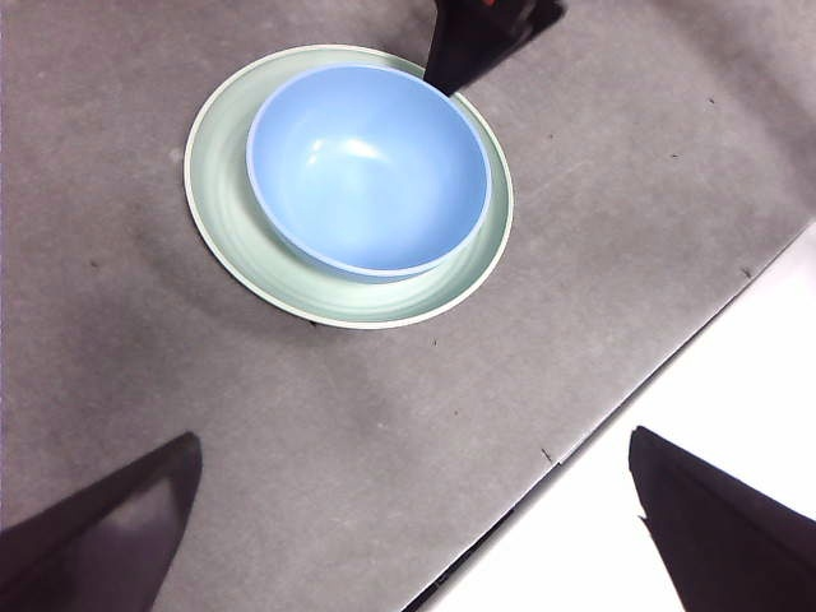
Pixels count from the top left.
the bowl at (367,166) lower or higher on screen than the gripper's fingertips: Higher.
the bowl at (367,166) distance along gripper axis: 285 mm.
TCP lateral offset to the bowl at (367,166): Left: 34 mm.
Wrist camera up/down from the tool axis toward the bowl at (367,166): Up.
